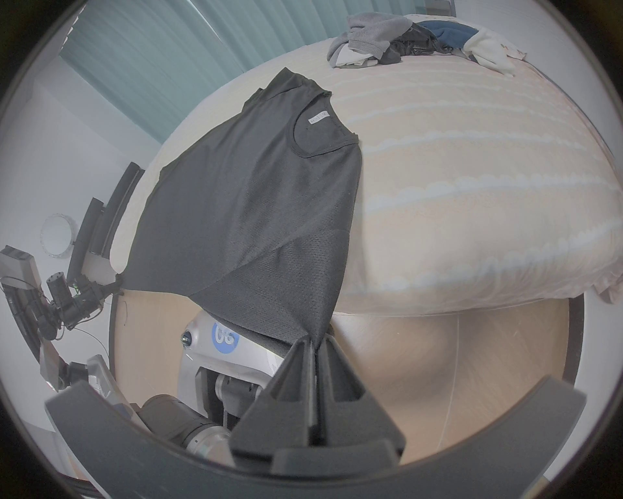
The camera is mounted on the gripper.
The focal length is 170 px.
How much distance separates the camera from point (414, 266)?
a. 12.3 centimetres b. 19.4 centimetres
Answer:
a
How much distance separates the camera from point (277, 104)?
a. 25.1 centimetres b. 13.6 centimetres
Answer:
a
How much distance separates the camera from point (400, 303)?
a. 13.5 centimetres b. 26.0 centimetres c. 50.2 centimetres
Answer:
a
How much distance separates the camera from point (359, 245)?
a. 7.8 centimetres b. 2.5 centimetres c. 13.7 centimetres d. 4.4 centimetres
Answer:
c
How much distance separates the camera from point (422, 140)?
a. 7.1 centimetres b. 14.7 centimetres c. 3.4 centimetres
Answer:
b
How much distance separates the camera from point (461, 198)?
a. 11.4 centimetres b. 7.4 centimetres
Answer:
a
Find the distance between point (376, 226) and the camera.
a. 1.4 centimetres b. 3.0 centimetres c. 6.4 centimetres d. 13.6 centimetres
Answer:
d
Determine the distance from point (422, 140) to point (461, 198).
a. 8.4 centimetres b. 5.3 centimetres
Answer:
a
